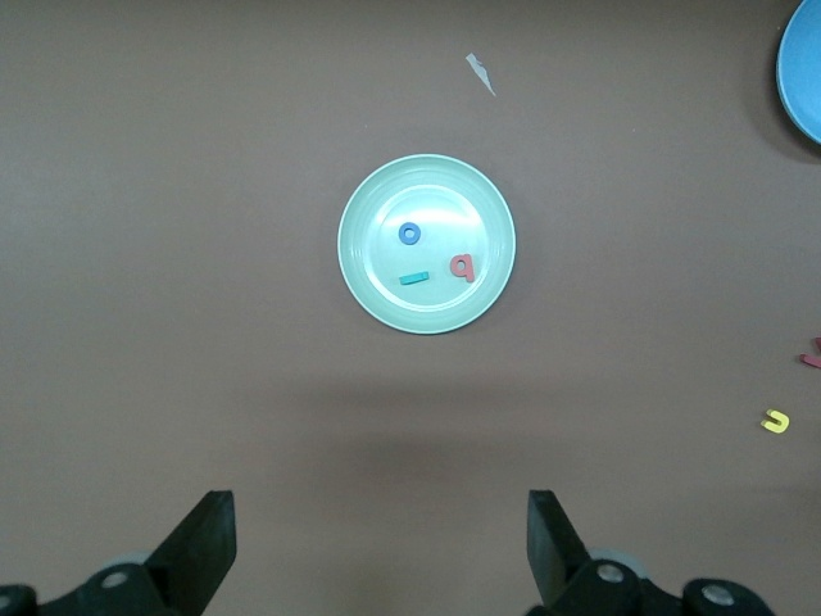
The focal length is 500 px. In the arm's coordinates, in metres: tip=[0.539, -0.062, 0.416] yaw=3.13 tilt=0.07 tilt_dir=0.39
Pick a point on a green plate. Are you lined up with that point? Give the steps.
Green plate: pixel (426, 227)
Where the gripper would land: (427, 328)
Error right in the picture ≈ 0.001 m
Error up in the picture ≈ 0.114 m
Picture right, in the arm's axes = (cos(yaw), sin(yaw)) = (cos(3.13), sin(3.13)) = (-1.000, 0.012)
Picture up, in the arm's axes = (-sin(yaw), cos(yaw)) = (-0.012, -1.000)
Move = error right * picture right + error up * picture up = 0.001 * (-1.000, 0.012) + 0.114 * (-0.012, -1.000) = (-0.002, -0.114) m
Target = tip + move = (0.539, -0.062) + (-0.002, -0.114) = (0.537, -0.176) m
Length of the move = sqrt((-0.002)^2 + (-0.114)^2) = 0.114 m
Lined up (within 0.02 m)? 0.114 >= 0.02, so no
